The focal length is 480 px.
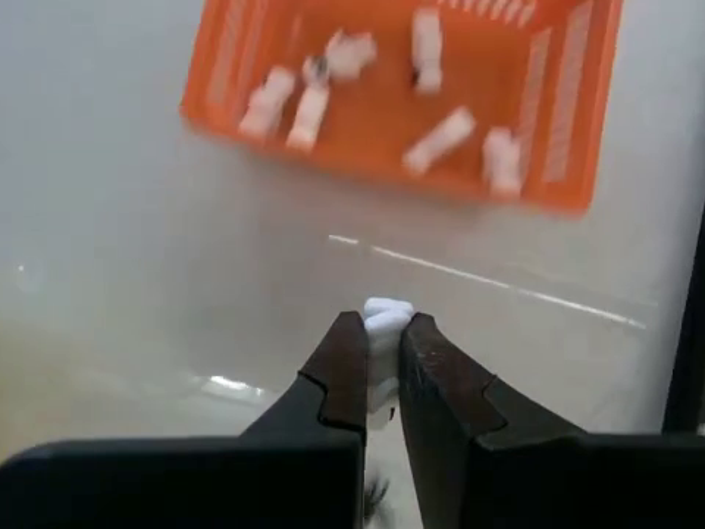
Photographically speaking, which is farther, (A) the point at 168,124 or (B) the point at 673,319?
(B) the point at 673,319

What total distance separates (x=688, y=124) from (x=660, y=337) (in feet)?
0.37

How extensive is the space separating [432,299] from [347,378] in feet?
0.52

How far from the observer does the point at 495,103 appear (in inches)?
9.09

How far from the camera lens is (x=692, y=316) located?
9.38 inches

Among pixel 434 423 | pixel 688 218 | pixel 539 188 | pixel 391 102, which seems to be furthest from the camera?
pixel 688 218

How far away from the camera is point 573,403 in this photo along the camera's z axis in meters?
0.23

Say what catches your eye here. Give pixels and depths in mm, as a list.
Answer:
- small white trinket (385, 312): 108 mm
- orange basket (397, 88): 225 mm

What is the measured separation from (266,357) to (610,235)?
17.9cm

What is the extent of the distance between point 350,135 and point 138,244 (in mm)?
107

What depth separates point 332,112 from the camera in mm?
220

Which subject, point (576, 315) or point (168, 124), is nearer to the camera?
point (168, 124)

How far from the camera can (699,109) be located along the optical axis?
0.25 m

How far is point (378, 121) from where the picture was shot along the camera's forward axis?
0.22 metres

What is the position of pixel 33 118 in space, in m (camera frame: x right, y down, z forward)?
(-0.142, -0.065, 0.208)

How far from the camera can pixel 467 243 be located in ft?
0.76

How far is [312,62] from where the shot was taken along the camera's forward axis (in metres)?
0.21

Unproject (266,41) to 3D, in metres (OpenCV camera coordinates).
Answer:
(-0.039, -0.101, 0.216)
